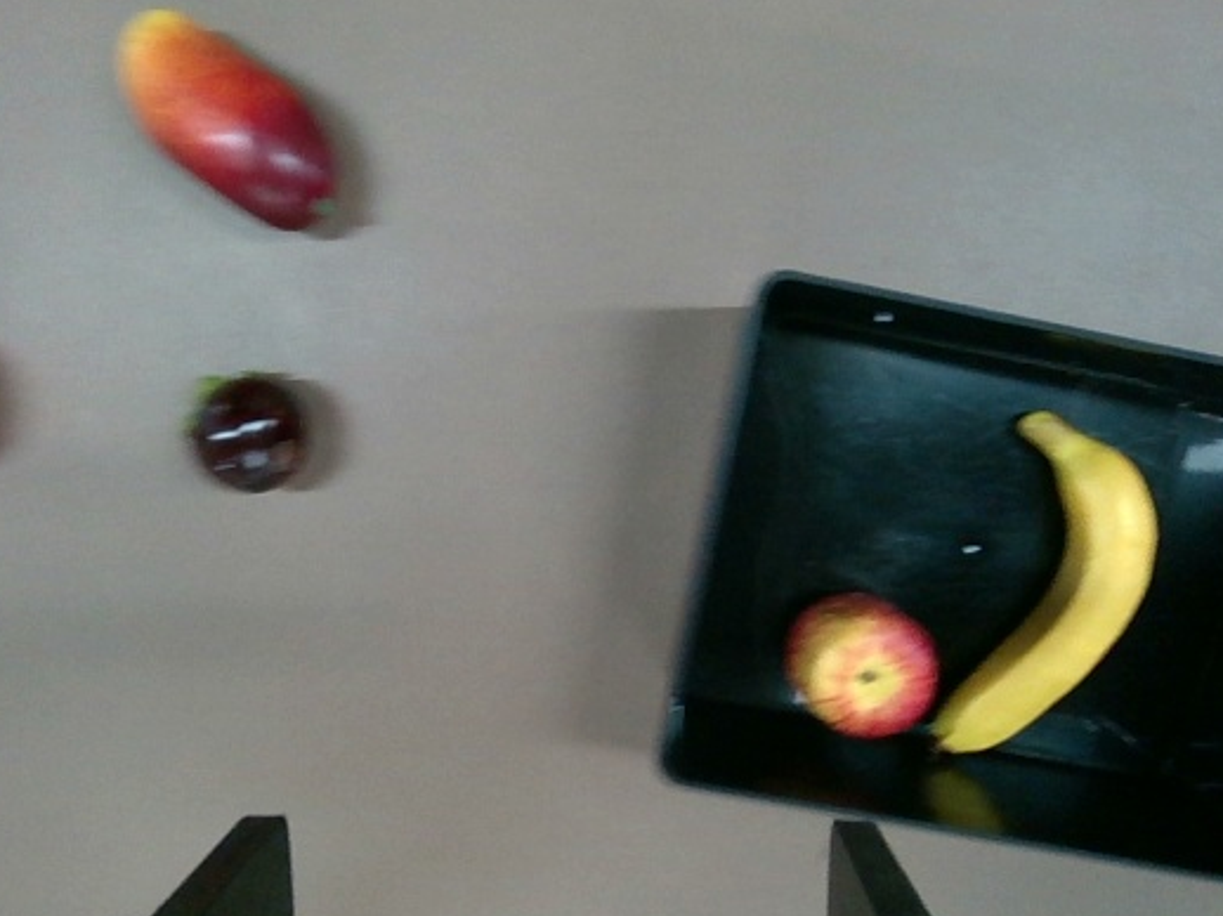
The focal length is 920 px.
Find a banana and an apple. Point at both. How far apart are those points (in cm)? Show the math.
Banana: at (1099, 584), depth ≈ 47.4 cm
Apple: at (862, 664), depth ≈ 45.7 cm
Offset in the image plane ≈ 13.4 cm
Depth offset = 47.4 − 45.7 = 1.7 cm
Distance = √(offset in the image plane² + depth offset²) = √(13.4² + 1.7²) = 13.5 cm
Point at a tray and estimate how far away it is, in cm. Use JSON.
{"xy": [879, 475], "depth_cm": 50.6}
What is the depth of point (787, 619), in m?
0.52
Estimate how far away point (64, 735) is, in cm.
54.5
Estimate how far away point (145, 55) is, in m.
0.43
